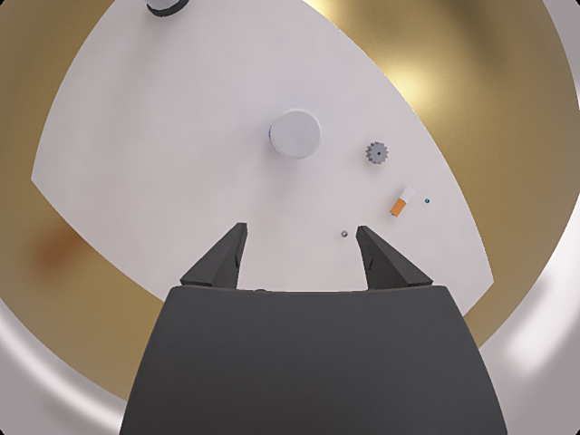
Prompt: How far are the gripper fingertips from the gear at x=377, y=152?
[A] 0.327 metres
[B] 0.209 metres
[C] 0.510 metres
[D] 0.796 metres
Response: [A] 0.327 metres

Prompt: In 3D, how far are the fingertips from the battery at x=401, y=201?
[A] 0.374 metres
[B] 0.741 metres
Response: [A] 0.374 metres

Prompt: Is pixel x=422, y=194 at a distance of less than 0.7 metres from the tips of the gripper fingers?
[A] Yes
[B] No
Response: [A] Yes

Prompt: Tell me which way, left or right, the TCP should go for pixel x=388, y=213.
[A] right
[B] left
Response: [A] right

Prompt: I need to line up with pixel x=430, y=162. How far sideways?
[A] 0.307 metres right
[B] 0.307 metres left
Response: [A] 0.307 metres right

